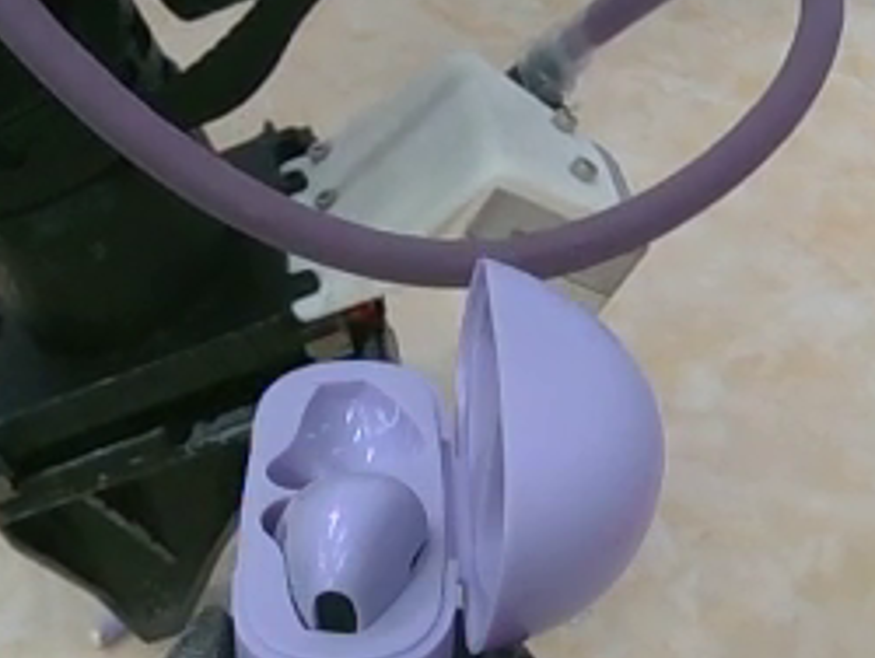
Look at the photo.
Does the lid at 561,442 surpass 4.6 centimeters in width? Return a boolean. False
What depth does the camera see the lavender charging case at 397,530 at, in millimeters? Around 124 millimeters
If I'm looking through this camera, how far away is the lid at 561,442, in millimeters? Around 116 millimeters
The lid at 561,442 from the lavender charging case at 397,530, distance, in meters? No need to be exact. Around 0.02 meters
